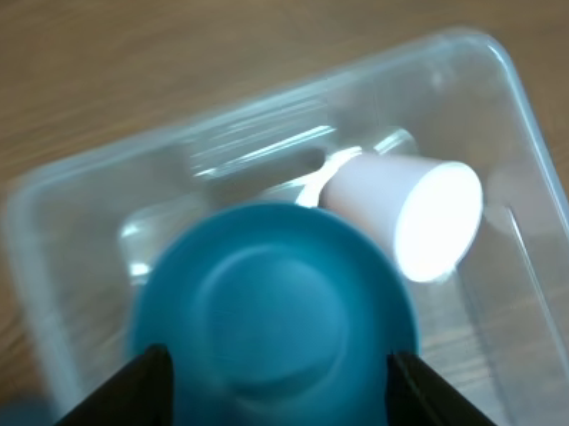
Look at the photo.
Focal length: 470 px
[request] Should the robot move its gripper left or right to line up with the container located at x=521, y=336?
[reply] right
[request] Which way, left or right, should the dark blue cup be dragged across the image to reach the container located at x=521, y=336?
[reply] right
